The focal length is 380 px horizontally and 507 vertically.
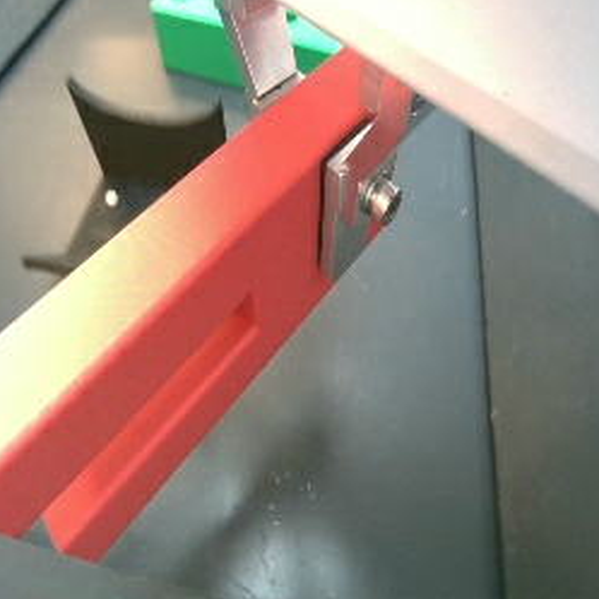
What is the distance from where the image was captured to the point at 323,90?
12.2 centimetres

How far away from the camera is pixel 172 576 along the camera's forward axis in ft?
0.687

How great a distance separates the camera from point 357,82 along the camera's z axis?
121 millimetres

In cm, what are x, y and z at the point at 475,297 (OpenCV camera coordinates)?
(13.5, -0.1, 28.8)

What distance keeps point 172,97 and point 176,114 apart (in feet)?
0.077

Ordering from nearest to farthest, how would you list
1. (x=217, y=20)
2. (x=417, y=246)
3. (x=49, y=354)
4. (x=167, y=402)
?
(x=49, y=354) → (x=167, y=402) → (x=417, y=246) → (x=217, y=20)

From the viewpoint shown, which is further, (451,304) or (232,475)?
(451,304)

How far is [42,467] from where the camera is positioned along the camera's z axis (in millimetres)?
83

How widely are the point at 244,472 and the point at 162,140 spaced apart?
0.654ft

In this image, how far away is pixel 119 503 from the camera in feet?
0.363

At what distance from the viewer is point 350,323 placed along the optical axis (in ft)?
0.914

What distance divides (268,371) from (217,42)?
0.850 feet

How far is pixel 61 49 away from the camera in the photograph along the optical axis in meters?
0.424

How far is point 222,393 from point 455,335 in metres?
0.204

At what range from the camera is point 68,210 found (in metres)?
0.322

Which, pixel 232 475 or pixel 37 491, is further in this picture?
pixel 232 475

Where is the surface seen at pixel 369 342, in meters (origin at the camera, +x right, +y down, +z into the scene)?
(0.050, 0.023, 0.272)

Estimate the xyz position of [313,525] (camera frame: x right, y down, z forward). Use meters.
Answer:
(0.009, 0.100, 0.221)

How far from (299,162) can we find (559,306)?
0.208 metres

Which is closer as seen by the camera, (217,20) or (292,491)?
(292,491)

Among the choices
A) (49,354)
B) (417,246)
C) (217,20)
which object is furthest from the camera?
(217,20)

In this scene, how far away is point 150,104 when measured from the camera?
38.4cm

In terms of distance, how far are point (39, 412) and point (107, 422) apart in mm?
16
